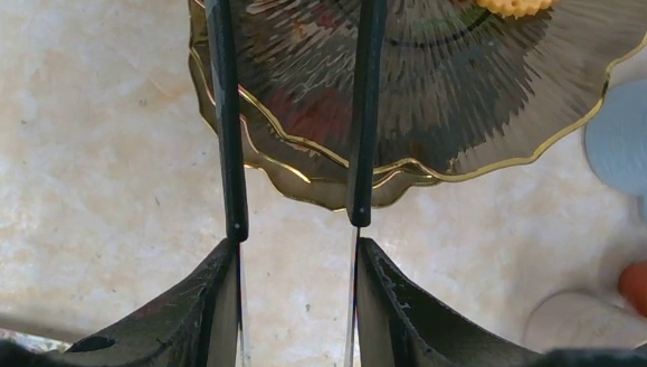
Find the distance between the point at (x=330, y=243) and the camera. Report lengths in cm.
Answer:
~41.8 cm
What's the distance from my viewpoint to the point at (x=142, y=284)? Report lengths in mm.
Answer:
~408 mm
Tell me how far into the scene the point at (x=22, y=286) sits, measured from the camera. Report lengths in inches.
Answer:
~15.8 in
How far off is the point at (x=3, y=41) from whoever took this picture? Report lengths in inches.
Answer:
~15.5 in
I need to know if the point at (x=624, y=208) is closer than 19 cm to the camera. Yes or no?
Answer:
no
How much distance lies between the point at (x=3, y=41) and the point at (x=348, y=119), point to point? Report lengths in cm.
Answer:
~36.6 cm
